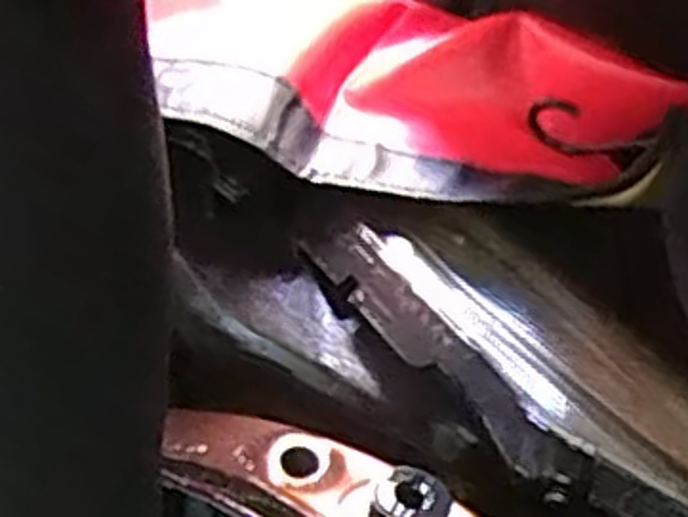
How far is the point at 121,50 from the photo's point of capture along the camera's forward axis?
10.99 inches

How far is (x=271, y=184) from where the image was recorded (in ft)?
1.383

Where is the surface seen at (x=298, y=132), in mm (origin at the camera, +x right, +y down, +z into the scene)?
(-18, -46, 423)

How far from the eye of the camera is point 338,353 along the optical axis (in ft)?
1.281

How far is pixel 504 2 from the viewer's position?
0.494 meters

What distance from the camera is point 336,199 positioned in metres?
0.411

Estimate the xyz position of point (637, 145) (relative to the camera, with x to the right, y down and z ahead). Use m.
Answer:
(0.103, -0.040, 0.437)

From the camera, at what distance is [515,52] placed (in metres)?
0.462

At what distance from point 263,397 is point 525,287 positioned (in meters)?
0.098

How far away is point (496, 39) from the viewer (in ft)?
1.534

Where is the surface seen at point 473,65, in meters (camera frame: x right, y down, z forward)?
(0.049, -0.075, 0.465)

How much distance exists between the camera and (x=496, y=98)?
1.506ft

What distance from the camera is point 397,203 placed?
0.412 metres
